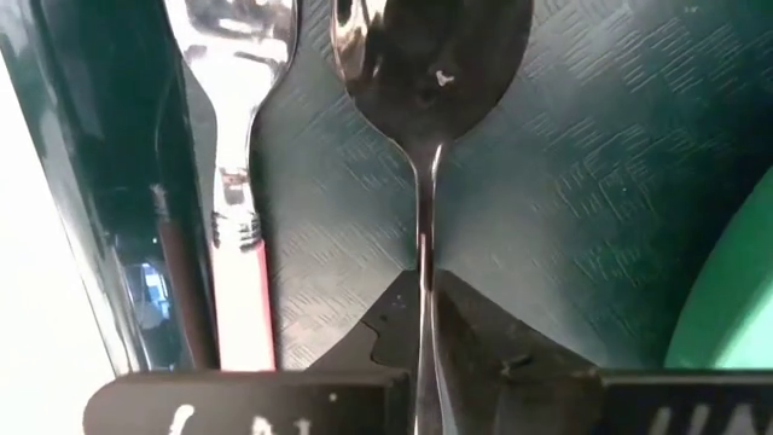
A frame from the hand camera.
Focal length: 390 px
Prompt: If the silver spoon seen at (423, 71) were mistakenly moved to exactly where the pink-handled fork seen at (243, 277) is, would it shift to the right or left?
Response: left

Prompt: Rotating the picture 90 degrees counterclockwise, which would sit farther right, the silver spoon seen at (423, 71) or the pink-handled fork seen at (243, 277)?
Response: the pink-handled fork

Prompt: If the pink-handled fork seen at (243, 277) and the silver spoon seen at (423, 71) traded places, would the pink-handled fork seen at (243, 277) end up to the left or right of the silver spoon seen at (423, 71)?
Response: right

